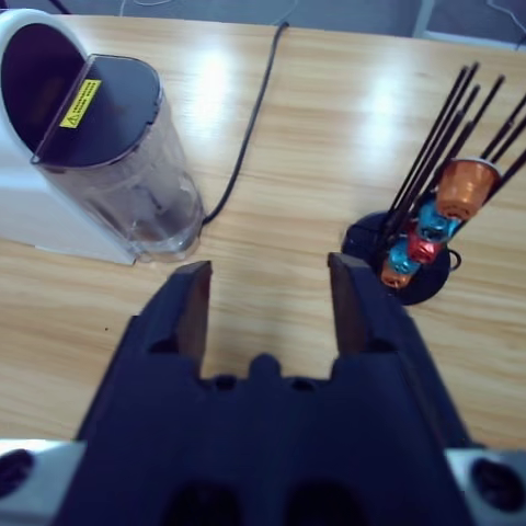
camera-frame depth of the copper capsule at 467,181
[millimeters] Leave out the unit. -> 186
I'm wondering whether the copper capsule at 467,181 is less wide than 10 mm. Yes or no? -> no
